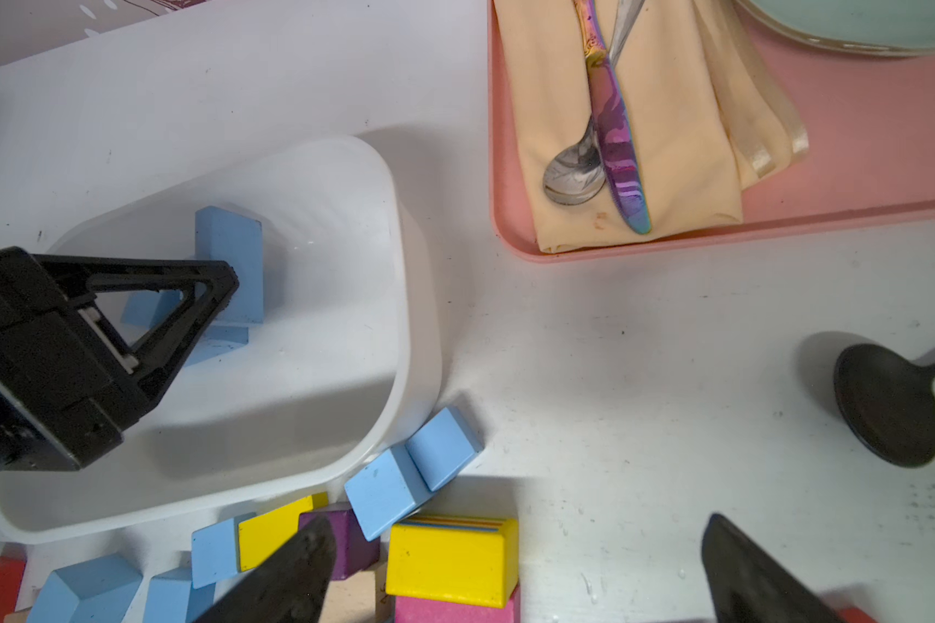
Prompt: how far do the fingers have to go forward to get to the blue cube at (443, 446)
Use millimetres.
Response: About 84 millimetres.

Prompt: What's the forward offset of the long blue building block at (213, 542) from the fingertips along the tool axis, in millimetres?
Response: About 73 millimetres.

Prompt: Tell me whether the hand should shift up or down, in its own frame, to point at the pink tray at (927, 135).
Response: Up.

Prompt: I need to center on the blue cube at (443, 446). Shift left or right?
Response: Left.

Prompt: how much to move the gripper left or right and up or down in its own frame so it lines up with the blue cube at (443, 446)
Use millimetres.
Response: 41 millimetres to the left and 52 millimetres down.

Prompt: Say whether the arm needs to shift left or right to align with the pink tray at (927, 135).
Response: Right.

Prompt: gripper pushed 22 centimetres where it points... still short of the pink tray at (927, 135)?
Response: No.

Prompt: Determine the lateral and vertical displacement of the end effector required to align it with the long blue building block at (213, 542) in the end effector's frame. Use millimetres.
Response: 176 millimetres to the left and 111 millimetres down.

